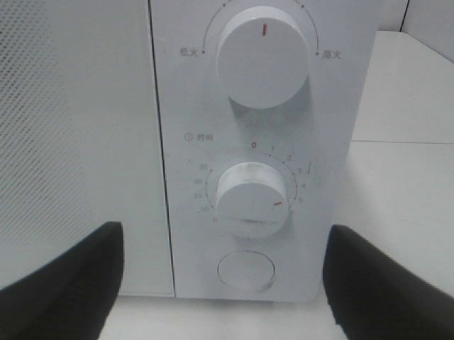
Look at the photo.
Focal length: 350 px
The depth of the round button is 21.9 centimeters.
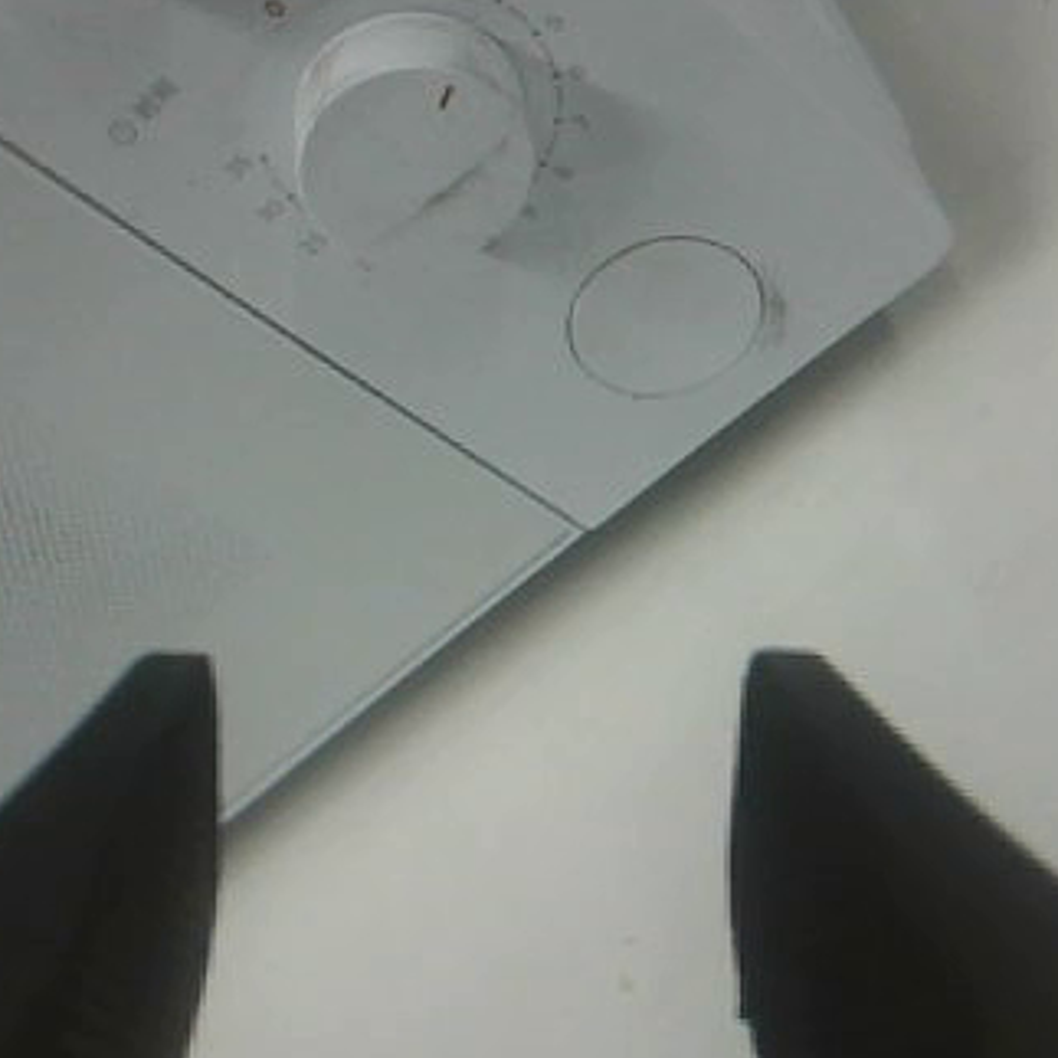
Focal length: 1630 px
The depth of the round button is 28.8 centimeters.
